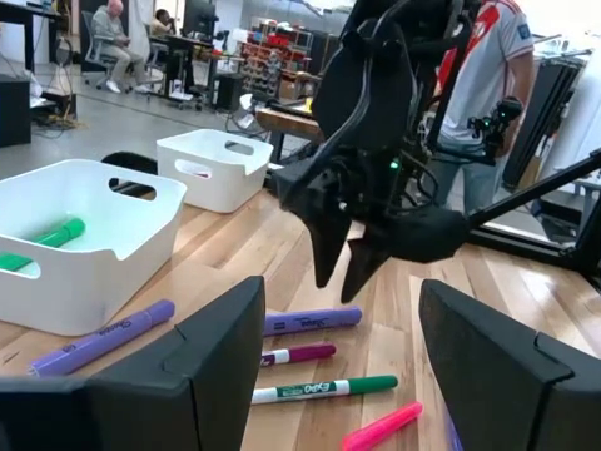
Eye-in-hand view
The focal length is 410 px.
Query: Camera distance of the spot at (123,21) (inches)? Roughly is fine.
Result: roughly 175 inches
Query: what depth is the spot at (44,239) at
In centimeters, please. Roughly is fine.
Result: roughly 41 centimeters
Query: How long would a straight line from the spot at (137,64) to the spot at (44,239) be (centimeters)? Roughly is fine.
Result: roughly 494 centimeters
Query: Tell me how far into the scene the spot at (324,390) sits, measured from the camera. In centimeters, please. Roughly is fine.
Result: roughly 32 centimeters
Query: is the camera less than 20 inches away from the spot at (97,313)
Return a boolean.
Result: true
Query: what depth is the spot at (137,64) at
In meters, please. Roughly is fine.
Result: roughly 4.69 meters
